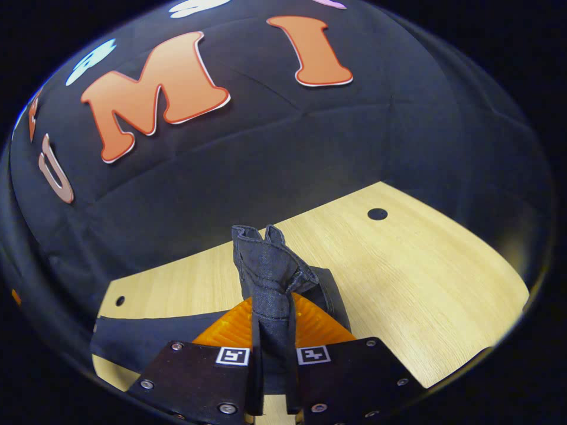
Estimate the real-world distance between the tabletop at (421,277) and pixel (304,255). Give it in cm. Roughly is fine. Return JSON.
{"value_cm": 25}
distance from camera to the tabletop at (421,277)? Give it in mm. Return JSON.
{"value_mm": 261}
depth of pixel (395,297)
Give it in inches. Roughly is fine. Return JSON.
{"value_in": 10}
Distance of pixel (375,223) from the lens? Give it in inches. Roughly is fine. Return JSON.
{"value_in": 17}
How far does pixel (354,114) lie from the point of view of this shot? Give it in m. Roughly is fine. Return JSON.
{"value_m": 0.45}
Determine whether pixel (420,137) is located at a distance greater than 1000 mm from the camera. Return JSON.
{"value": false}
